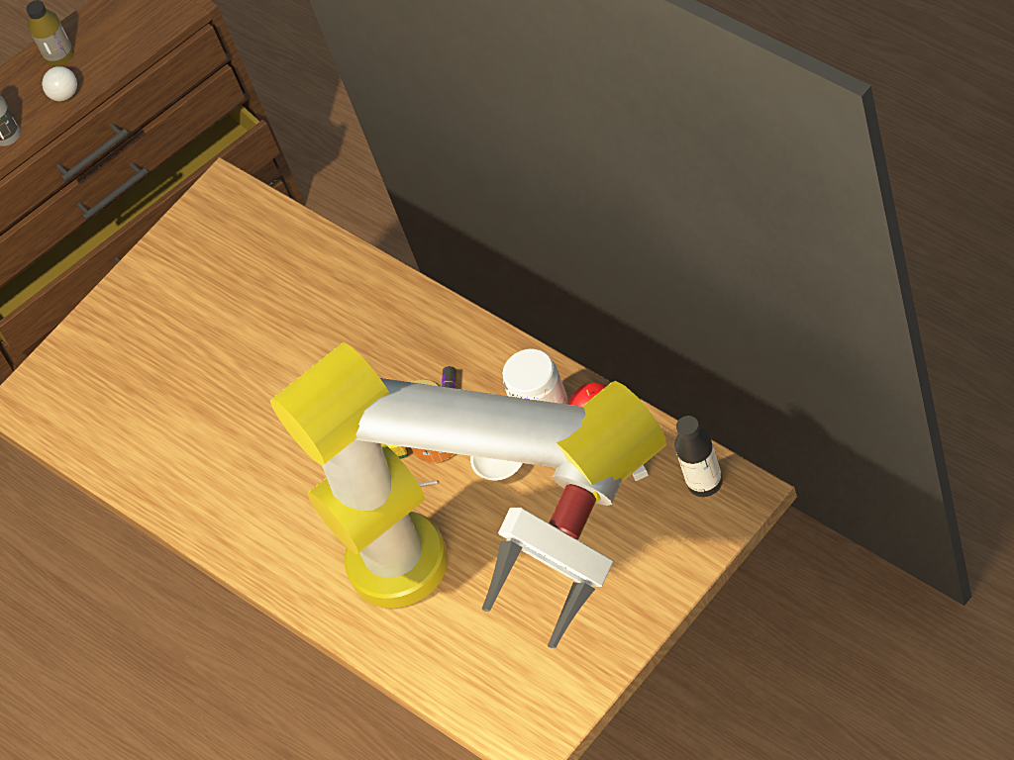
the spot at (491,304) camera range ... 5.41 m
spatial distance the spot at (494,369) to the bottle located at (697,458) ... 0.41 m
the bottle located at (697,458) depth from viewpoint ... 4.31 m
the spot at (547,400) depth estimate ... 4.43 m
Euclidean distance the spot at (547,400) to the spot at (334,442) ... 0.50 m
direct distance the spot at (385,350)–the spot at (491,304) ... 0.78 m
camera-to-spot at (404,92) distance ... 4.97 m
